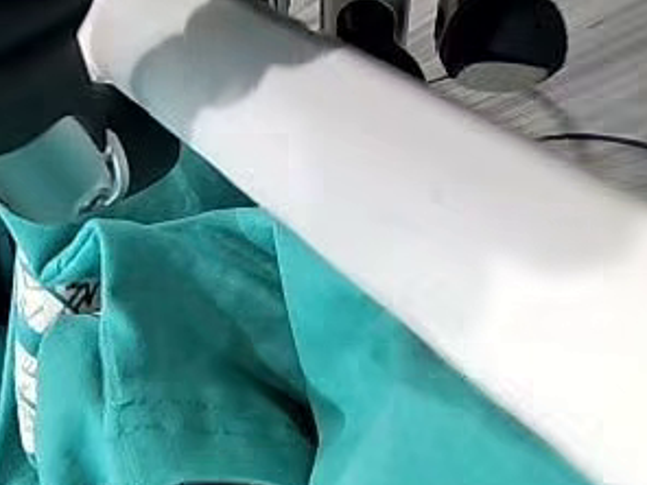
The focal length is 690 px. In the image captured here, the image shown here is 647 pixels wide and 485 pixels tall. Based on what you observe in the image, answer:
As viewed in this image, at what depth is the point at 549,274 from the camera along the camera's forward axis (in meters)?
0.077

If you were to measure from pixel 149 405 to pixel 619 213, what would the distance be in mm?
82

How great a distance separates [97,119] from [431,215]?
0.044 metres

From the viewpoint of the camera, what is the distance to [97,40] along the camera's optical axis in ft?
0.375

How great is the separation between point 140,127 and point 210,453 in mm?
56

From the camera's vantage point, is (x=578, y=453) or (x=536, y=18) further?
(x=536, y=18)

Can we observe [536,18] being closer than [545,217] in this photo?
No

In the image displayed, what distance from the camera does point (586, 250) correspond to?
0.075 m

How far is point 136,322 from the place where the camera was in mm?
124

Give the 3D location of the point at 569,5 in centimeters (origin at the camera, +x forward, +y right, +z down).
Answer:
(62.9, 22.3, -21.6)

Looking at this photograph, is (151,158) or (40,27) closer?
(40,27)

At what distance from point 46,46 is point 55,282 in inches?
4.01

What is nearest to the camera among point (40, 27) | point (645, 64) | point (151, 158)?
point (40, 27)

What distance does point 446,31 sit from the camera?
12.6 cm

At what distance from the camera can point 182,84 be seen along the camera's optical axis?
0.105 metres

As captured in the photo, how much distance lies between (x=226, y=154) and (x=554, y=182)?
47 millimetres

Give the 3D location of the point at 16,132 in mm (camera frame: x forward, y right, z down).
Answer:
(73, -34, -12)

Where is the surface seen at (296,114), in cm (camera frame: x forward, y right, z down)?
(9.5, -0.4, -1.8)

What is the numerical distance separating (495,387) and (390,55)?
0.266 ft

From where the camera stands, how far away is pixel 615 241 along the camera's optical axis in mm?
74

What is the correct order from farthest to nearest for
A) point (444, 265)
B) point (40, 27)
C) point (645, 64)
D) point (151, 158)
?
point (645, 64) → point (151, 158) → point (444, 265) → point (40, 27)

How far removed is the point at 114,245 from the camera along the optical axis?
13.4cm

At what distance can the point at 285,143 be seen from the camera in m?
0.096
